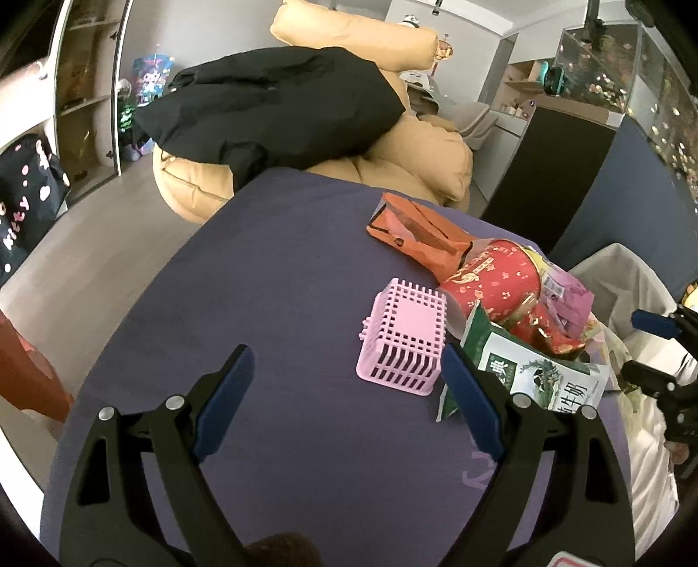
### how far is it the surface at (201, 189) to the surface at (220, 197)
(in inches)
1.8 inches.

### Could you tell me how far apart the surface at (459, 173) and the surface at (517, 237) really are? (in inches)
6.9 inches.

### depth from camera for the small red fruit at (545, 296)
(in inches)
No small red fruit visible.

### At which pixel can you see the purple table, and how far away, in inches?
(261, 283), 8.7 inches

